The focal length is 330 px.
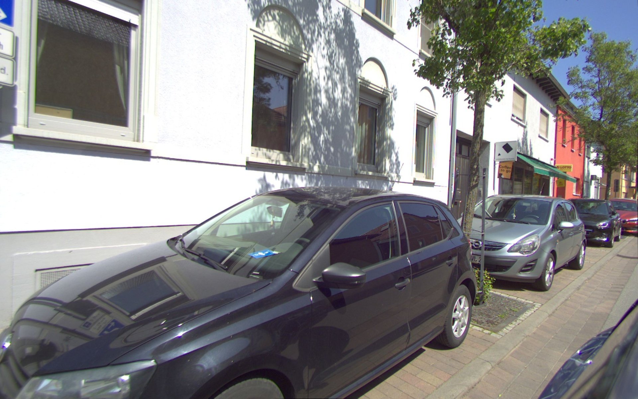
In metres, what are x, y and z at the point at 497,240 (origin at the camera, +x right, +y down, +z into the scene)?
(2.88, 0.67, 5.19)

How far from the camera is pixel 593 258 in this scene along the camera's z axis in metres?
8.08

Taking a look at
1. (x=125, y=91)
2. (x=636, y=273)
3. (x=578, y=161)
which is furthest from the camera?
(x=578, y=161)

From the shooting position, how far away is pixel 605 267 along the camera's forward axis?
731 cm

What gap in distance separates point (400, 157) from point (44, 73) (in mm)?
6618

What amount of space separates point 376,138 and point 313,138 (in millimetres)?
2250

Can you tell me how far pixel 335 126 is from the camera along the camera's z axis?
620cm

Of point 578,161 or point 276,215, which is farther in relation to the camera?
point 578,161

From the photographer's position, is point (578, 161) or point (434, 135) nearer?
point (434, 135)

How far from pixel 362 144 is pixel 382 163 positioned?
62 centimetres

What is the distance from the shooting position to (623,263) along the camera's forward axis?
313 inches

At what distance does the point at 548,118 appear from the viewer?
60.0 feet

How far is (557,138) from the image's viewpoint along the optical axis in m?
19.3

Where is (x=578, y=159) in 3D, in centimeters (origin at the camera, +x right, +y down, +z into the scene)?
(1820, -240, 2278)

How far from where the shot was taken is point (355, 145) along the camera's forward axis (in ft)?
21.9

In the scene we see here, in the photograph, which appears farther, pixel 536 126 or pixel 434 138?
pixel 536 126

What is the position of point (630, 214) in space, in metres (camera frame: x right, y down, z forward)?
(13.71, 0.81, 14.32)

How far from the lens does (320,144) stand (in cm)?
596

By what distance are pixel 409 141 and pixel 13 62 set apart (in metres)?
7.26

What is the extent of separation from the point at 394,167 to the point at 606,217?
7.76 metres

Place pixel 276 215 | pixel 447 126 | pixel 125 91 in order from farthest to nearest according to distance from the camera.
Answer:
pixel 447 126 → pixel 125 91 → pixel 276 215

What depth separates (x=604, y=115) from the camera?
13107mm

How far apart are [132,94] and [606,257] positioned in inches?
430
